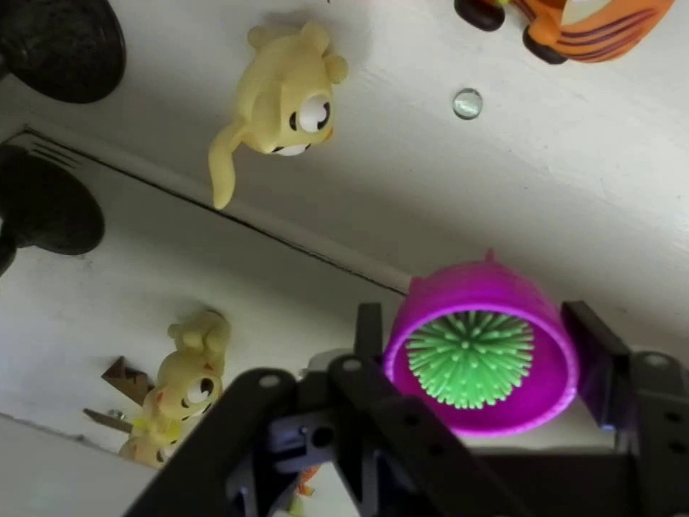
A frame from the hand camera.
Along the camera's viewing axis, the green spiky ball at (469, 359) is 0.16 m out.
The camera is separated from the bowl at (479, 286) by 0.15 m.
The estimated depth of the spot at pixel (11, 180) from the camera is 0.42 m.
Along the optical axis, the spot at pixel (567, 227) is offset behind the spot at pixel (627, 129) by 0.05 m.
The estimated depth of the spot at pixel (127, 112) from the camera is 0.39 m.
